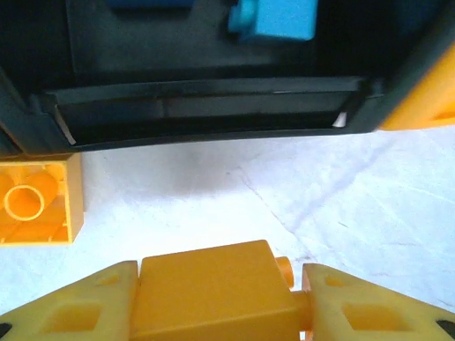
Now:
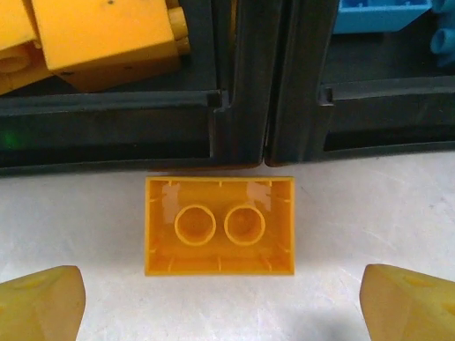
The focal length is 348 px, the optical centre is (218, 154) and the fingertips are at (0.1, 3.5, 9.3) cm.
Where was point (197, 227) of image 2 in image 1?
out of view
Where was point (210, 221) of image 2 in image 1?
out of view
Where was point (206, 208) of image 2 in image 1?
out of view
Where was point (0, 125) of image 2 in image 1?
out of view
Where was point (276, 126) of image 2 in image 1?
[3, 130]
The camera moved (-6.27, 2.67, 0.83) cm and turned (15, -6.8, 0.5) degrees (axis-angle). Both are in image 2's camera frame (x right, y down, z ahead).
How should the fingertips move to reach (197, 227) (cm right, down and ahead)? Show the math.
Same point in image 1: out of view, so can't triangulate
Depth ~ 11.5 cm
Right of the camera = (x - centre x) * depth / focal length = (197 - 218) * 11.5 / 348 = -0.7 cm
Down from the camera = (y - centre y) * depth / focal length = (227 - 154) * 11.5 / 348 = 2.4 cm
From the fingertips = (right, down, depth) - fingertips = (-0.7, 2.4, 11.5) - (0.1, 3.5, 9.3) = (-0.8, -1.1, 2.2) cm
Between the fingers? no
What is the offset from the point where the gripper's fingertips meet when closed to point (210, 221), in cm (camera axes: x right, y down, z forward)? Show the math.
Same point in image 1: out of view, so can't triangulate
Depth ~ 11.3 cm
Right of the camera = (x - centre x) * depth / focal length = (210 - 218) * 11.3 / 348 = -0.3 cm
Down from the camera = (y - centre y) * depth / focal length = (221 - 154) * 11.3 / 348 = 2.2 cm
From the fingertips = (right, down, depth) - fingertips = (-0.3, 2.2, 11.3) - (0.1, 3.5, 9.3) = (-0.4, -1.3, 2.0) cm
Between the fingers? no
